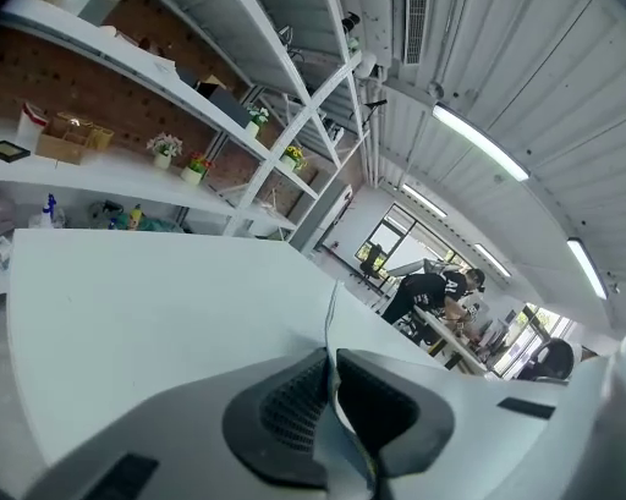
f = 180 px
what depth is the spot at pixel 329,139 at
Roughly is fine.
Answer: Around 58 in.
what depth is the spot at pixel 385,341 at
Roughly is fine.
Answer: Around 16 in.
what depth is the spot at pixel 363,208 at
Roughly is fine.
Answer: Around 196 in.
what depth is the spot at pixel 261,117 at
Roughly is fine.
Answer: Around 36 in.
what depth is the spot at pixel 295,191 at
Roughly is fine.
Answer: Around 112 in.
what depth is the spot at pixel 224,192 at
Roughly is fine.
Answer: Around 49 in.
